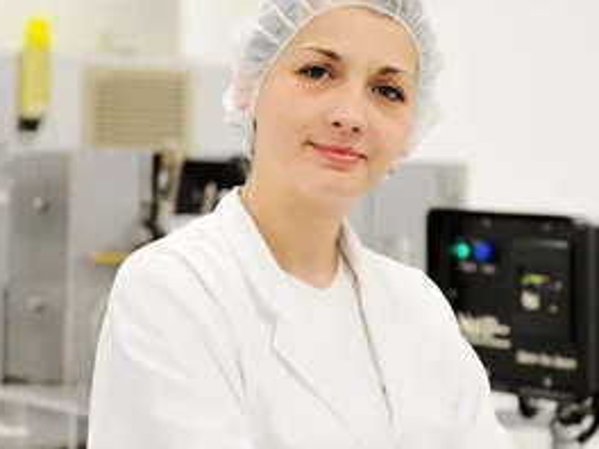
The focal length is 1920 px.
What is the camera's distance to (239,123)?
218cm

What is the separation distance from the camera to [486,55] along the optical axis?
6.50m

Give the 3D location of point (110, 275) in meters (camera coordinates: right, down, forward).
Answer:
(-0.44, 0.12, 4.42)

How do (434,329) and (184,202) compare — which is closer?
(434,329)

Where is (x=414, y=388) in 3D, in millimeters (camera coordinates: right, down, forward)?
(122, 175, 2040)

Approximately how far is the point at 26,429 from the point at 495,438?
253 cm

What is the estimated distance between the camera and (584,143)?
608 centimetres

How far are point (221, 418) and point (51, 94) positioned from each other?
3.03m

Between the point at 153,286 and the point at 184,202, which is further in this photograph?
the point at 184,202

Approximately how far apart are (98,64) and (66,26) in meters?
1.87

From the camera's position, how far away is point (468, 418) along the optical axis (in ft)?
6.92

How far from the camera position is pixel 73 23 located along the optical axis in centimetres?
673

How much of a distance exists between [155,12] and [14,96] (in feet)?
6.77

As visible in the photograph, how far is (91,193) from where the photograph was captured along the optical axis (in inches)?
173

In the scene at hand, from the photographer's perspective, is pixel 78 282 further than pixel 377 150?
Yes

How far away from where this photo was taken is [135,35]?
6.78 m

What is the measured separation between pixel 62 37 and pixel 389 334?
484 cm

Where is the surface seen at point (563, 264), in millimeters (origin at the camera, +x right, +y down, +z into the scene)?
(496, 75, 3607)

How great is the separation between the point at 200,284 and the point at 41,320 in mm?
2665

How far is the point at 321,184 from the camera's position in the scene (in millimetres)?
1969

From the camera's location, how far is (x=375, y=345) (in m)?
2.04
